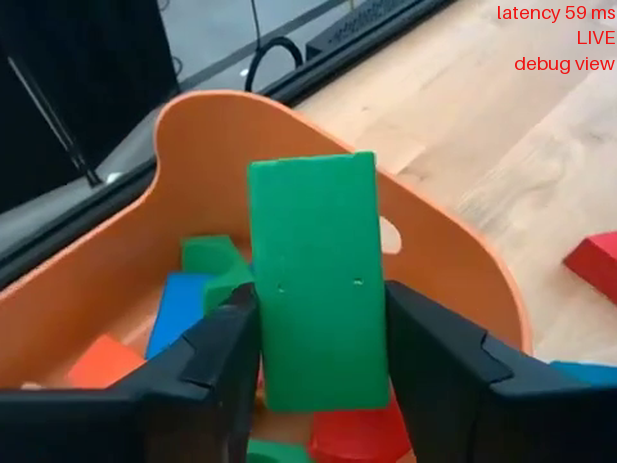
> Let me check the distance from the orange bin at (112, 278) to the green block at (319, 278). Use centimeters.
17.0
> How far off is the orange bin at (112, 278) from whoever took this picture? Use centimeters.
22.5
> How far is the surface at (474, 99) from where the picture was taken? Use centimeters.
37.9
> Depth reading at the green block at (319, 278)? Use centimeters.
9.9
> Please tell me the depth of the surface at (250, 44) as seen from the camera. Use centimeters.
188.3
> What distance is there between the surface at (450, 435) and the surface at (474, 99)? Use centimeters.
36.8
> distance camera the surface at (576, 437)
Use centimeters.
4.2
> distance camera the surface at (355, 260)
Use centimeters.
9.8
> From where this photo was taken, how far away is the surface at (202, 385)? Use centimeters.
5.8
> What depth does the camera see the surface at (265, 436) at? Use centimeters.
21.1
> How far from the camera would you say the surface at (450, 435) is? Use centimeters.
6.6
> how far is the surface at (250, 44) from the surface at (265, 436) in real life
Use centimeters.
194.2
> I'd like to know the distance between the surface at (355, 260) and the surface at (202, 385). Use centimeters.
5.0
